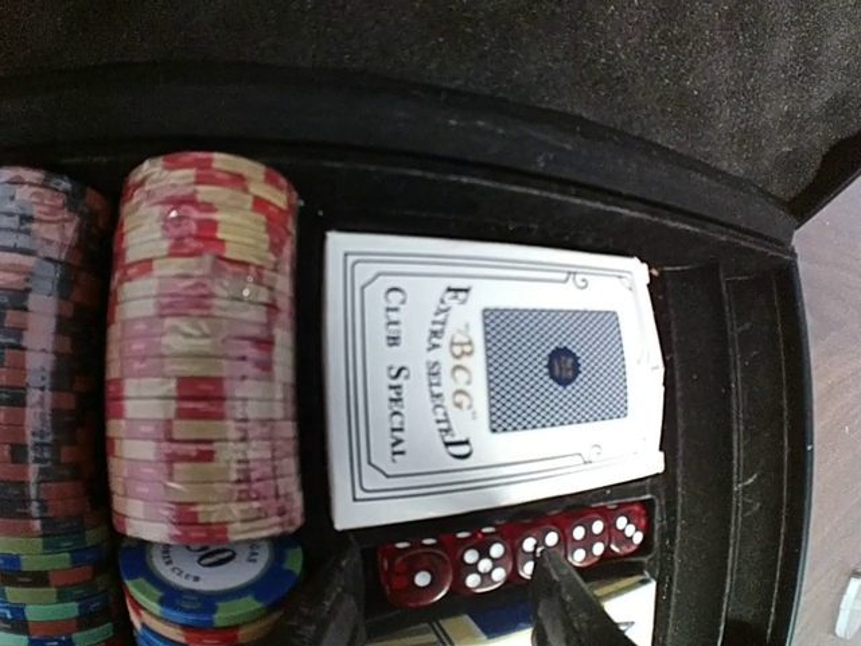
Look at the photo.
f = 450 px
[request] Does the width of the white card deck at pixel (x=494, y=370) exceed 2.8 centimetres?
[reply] Yes.
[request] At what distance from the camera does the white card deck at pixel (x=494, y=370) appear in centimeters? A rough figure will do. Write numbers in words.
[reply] Ten centimetres.
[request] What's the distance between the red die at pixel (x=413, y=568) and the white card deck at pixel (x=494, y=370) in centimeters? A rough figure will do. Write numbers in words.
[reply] Five centimetres.
